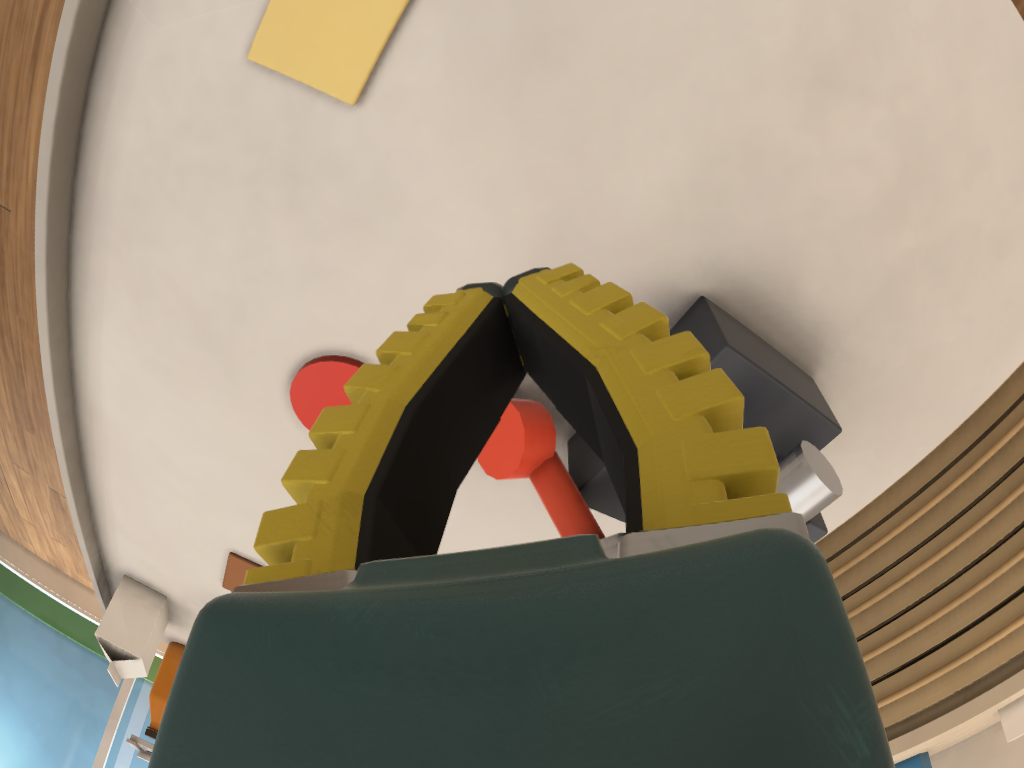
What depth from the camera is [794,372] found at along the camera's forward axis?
26.1 cm

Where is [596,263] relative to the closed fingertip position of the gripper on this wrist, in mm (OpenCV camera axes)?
(40, -44, 110)

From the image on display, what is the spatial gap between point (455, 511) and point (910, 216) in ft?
1.147

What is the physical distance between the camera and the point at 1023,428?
1012 mm

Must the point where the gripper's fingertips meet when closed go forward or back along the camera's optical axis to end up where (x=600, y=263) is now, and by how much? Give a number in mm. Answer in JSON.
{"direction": "forward", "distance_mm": 109}

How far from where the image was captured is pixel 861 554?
1.360 meters

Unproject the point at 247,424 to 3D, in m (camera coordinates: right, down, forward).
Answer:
(-0.183, 0.028, 0.331)

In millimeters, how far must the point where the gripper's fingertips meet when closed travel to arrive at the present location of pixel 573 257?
121

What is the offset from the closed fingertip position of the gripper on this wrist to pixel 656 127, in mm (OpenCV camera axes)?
(62, -97, 66)

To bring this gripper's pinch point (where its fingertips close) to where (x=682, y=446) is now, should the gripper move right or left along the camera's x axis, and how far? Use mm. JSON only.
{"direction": "right", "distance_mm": 23}

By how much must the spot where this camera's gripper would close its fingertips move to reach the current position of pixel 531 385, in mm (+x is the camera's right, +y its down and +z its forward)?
(10, 16, 158)

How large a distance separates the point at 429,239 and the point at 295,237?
71 mm

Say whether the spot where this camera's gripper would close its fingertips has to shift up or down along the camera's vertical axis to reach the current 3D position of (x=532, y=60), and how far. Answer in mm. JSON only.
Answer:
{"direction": "up", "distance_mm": 120}

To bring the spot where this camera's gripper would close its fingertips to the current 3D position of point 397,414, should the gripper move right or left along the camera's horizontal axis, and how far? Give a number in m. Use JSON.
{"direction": "left", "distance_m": 0.023}

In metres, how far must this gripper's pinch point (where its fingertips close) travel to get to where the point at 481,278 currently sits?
0.125

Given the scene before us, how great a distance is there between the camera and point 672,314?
26.4cm

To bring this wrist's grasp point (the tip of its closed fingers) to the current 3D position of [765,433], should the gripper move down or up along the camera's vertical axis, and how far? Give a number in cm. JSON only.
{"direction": "down", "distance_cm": 2.2}

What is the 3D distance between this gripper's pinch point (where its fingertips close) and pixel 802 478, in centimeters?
13.9

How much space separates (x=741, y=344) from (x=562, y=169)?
0.380 ft

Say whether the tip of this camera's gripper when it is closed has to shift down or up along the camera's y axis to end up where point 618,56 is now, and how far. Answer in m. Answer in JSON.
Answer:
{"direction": "up", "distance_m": 0.122}
